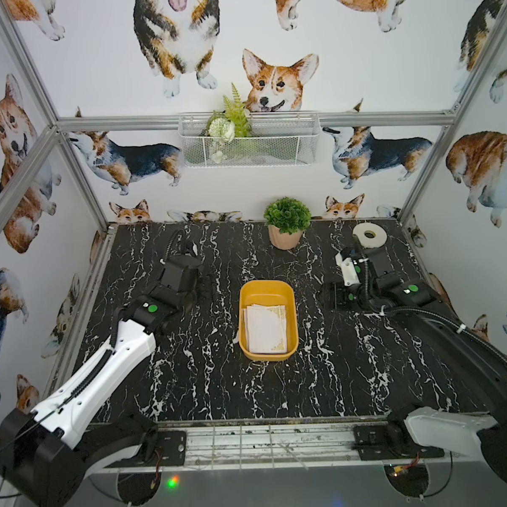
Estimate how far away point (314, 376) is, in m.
0.865
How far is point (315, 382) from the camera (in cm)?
85.4
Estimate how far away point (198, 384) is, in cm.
85.5
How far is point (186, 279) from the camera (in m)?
0.592
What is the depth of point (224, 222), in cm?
125.8
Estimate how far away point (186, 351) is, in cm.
90.9
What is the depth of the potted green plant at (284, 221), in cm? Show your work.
True span ≈ 18.1 cm
Endpoints: (271, 243), (297, 199)
Span in the image = sqrt((297 - 271)^2 + (243 - 199)^2) = 51 px
Focal length ≈ 320 px
Depth = focal length * true span / span in the image = 320 * 18.1 / 51 = 113.6 cm
